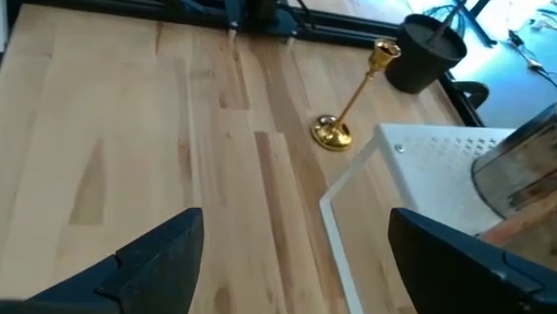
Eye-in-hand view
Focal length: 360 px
hey which is further back, the surface at (14, 279) or the surface at (59, 38) -> It would be the surface at (59, 38).
distance camera the surface at (307, 92)
No need to be exact. -> It's 58 cm away.
does the surface at (289, 166) sit closer to the lens than the surface at (154, 3) does -> Yes.
Guess how far the surface at (517, 118) is from the lens. No need to be exact. -> 237 cm from the camera.
Find out if the surface at (493, 177) is farther than 20 cm from the camera -> Yes.
How far is the surface at (154, 3) to the surface at (493, 177)? No need to be exact. -> Roughly 53 cm.
Tell me the distance between the surface at (59, 38) and the surface at (14, 279). No need to be exact. -> Roughly 33 cm.
